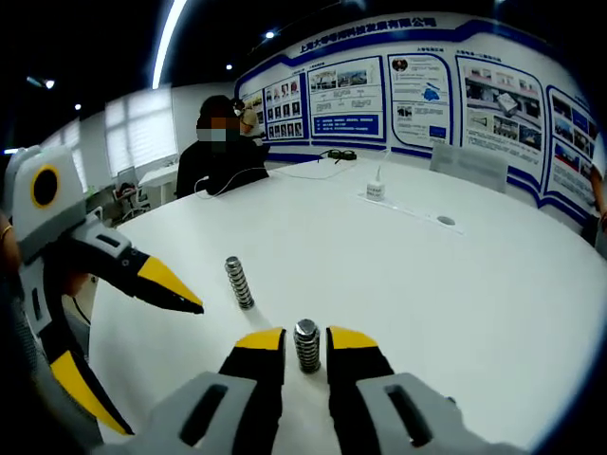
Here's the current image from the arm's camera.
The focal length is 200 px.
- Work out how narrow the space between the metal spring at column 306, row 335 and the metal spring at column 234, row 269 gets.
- 3 inches
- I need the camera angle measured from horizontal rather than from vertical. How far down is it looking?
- 27°
